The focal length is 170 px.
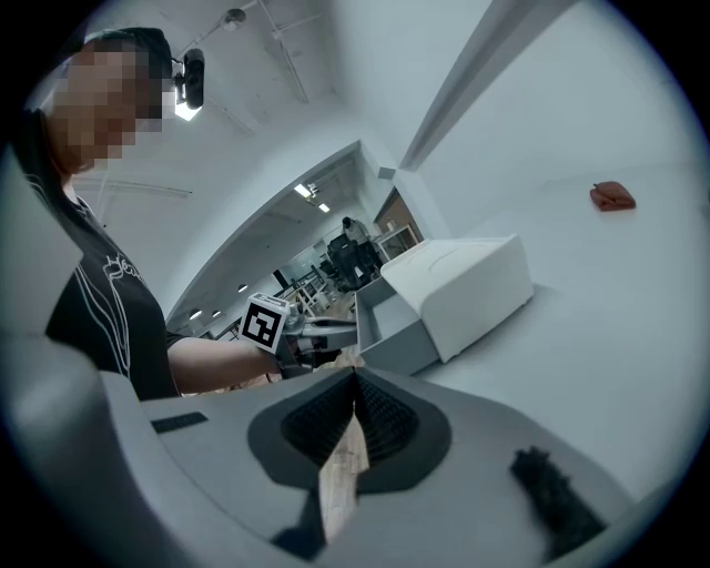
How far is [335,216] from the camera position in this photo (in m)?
5.67

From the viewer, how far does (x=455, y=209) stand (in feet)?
4.95

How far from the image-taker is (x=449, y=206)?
1.58m

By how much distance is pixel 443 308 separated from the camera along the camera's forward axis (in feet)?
0.48

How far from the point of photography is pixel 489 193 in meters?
0.95

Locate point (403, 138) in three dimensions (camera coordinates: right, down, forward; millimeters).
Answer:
(448, -1382, 1260)

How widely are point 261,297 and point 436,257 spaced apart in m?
0.28

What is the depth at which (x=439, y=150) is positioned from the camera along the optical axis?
1.14 m

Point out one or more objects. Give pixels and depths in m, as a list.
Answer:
- box [467, 283]: 0.142 m

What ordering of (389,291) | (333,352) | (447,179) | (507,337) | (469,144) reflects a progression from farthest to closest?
(447,179) → (469,144) → (389,291) → (333,352) → (507,337)

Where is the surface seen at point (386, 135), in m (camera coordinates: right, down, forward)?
(0.344, -1.660, 1.502)

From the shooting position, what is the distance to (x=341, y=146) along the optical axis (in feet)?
5.94

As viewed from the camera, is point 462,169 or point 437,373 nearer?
point 437,373

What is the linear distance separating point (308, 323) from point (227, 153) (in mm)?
3119

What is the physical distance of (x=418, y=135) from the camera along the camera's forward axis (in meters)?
1.11

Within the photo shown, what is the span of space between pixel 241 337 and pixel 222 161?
3128 millimetres

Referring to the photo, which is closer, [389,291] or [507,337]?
[507,337]

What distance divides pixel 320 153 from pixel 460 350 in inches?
98.53
